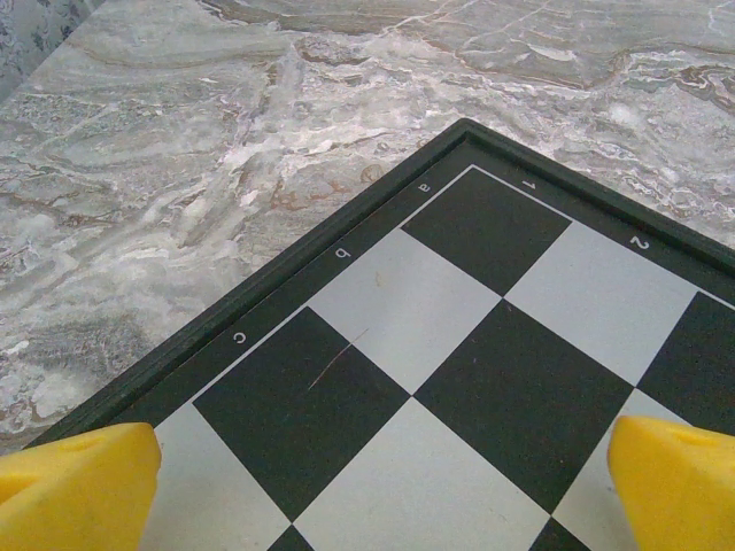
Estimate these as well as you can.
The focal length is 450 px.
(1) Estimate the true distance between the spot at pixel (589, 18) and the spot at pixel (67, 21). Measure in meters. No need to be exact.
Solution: 0.37 m
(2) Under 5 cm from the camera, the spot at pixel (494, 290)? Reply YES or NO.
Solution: NO
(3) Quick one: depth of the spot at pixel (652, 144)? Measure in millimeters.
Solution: 226 mm
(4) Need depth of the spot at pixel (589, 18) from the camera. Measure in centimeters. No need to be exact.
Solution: 30 cm
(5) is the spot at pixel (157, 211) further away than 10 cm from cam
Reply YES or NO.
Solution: YES
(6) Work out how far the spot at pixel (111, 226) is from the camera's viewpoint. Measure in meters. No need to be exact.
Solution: 0.21 m
